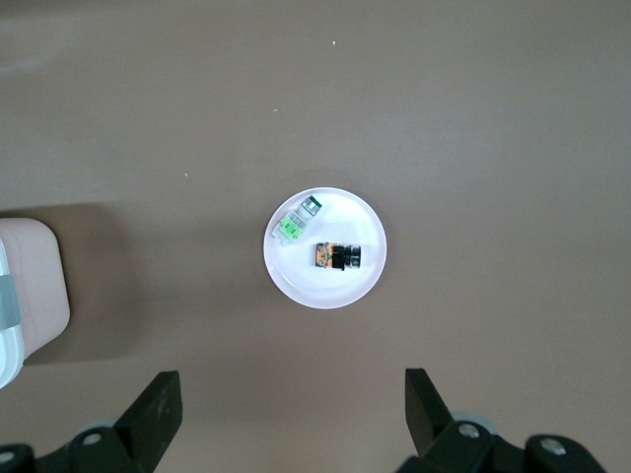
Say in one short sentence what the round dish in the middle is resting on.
The dish is resting on a plain greyish-brown surface.
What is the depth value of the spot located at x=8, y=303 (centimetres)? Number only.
46.3
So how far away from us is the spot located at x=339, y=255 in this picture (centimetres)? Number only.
56.8
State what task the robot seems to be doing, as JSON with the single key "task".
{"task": "picking up or placing small items on a plate"}
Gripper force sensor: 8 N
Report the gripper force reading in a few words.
8 N
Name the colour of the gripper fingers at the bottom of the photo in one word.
Black
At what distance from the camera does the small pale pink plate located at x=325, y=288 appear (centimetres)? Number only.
59.7
